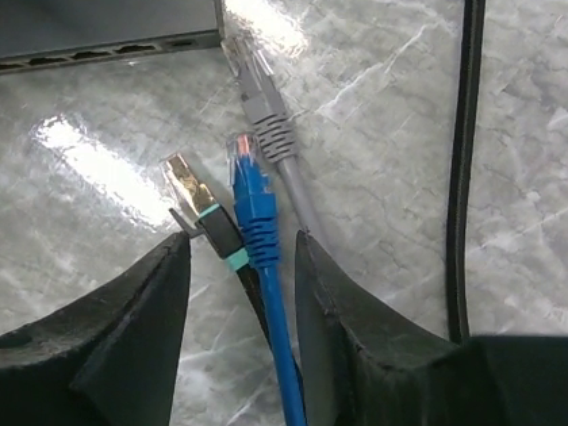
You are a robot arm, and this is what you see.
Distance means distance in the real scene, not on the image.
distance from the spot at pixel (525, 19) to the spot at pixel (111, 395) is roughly 17.4 centimeters
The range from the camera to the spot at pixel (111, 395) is 7.6 centimeters.
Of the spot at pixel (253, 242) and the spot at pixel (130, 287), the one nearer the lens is the spot at pixel (130, 287).
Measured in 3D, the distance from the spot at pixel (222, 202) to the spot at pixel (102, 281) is 5.2 centimeters.
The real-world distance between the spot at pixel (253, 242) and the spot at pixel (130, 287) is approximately 6.9 centimeters.
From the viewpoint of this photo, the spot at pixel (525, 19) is 17.9 centimeters away.
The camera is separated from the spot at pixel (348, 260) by 18.8 centimeters.
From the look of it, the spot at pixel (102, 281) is 18.7 centimeters from the camera.
